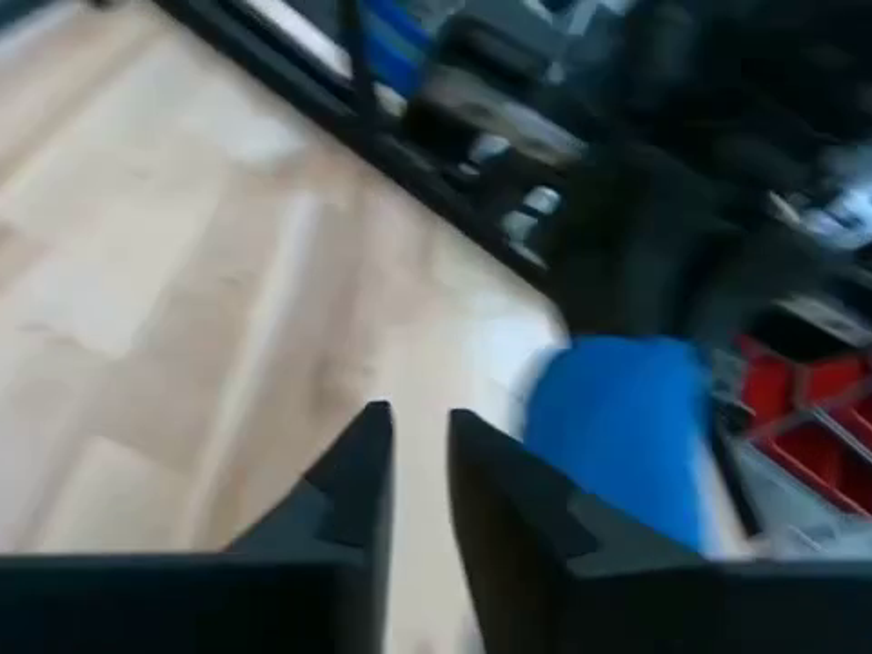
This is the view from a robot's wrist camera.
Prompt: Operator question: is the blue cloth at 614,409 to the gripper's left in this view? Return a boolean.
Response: False

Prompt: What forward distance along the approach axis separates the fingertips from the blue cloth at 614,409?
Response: About 1.8cm along the axis.

